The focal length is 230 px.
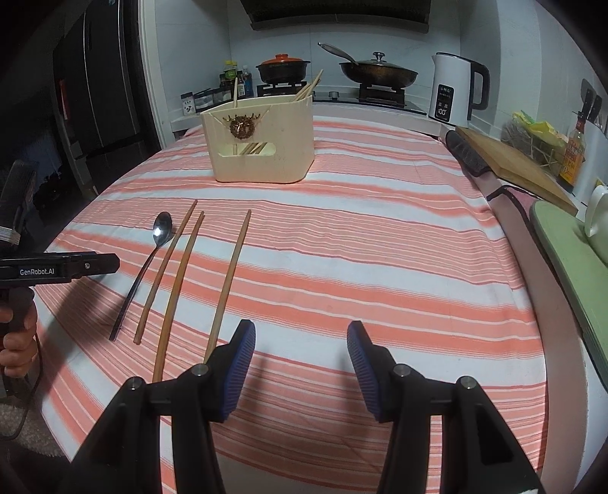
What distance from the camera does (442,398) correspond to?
6.2 cm

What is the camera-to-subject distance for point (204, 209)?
0.31 metres

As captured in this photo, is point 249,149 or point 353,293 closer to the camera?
point 353,293

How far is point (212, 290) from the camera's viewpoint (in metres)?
0.21

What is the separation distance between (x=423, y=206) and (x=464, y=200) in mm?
87

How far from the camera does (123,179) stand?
0.47 m

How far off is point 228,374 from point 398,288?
167 mm

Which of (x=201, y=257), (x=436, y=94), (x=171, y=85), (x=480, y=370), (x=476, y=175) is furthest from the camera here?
(x=171, y=85)

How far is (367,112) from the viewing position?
0.59 meters

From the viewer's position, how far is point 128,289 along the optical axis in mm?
210

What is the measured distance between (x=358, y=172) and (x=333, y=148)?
0.13 meters

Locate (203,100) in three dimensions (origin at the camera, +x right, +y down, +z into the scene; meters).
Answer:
(-0.431, -0.723, 0.797)

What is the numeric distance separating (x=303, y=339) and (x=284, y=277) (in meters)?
0.07

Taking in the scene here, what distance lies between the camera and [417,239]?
24.0 centimetres

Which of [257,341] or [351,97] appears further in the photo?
[351,97]

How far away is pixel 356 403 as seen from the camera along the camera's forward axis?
0.13 m

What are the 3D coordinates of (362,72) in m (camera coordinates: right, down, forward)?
(0.230, -0.706, 0.635)
